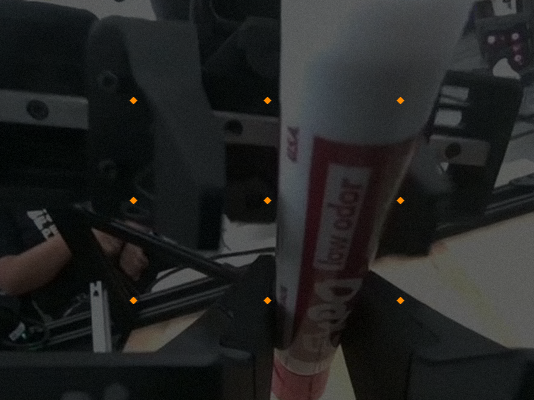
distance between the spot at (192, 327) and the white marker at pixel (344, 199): 0.034 m
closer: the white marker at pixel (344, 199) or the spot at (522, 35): the white marker at pixel (344, 199)
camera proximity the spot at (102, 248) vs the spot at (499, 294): the spot at (499, 294)
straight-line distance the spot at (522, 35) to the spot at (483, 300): 3.619 m
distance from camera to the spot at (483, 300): 0.466 m
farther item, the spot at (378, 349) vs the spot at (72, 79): the spot at (72, 79)
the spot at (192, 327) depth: 0.067 m
